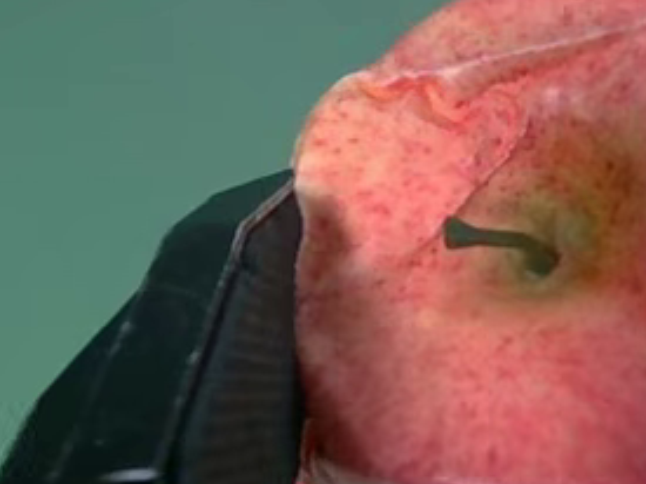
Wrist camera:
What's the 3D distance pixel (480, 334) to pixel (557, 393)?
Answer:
9 mm
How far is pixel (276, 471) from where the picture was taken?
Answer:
80 mm
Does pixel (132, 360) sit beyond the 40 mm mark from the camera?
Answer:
yes
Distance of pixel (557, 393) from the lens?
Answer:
78 mm
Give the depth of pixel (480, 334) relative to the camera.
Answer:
84 mm
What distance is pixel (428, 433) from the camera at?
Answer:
79 mm
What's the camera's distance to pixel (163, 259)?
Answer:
80 mm
